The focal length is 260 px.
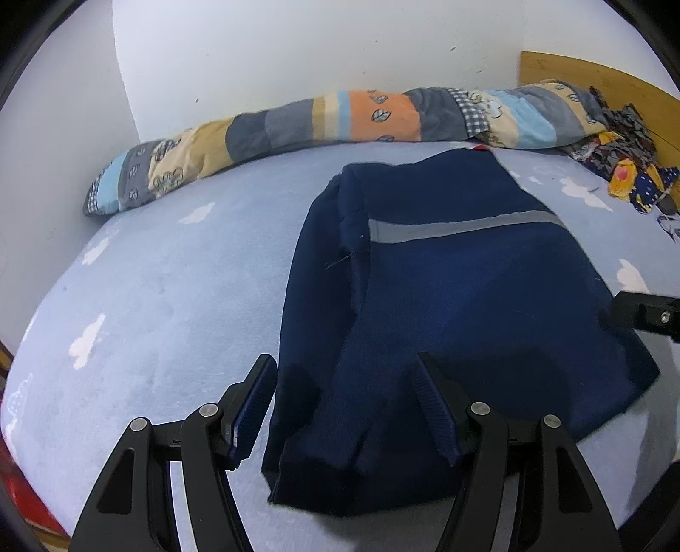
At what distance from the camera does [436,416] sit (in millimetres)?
81

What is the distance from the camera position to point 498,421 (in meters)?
0.062

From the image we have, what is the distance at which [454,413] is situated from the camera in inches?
2.77

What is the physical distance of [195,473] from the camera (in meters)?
0.044

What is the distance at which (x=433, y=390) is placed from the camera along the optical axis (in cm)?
8.7

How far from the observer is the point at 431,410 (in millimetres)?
87

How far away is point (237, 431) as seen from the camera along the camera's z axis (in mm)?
65

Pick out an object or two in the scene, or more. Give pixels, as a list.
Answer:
- bed (149, 297)
- navy garment (459, 289)
- rolled patchwork blanket (340, 123)
- wooden headboard (595, 77)
